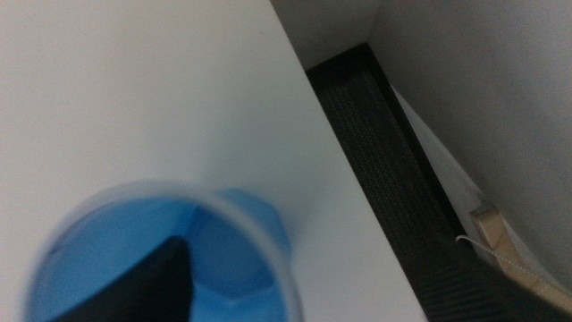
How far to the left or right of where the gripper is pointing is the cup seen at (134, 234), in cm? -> Approximately 7.5 cm left.
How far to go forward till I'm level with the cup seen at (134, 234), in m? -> Roughly 0.060 m ahead of the tips.
